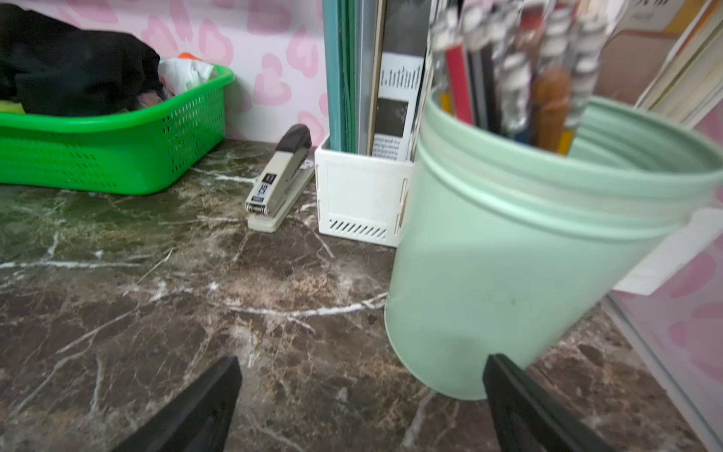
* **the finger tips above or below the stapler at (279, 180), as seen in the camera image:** below
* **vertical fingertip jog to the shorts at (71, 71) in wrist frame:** up: 10 cm
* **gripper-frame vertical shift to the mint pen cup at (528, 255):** up: 4 cm
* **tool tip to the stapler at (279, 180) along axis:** 21 cm
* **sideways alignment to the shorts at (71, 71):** left: 28 cm
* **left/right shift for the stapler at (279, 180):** left: 9 cm
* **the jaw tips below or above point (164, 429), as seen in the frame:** above
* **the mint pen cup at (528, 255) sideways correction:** right: 6 cm
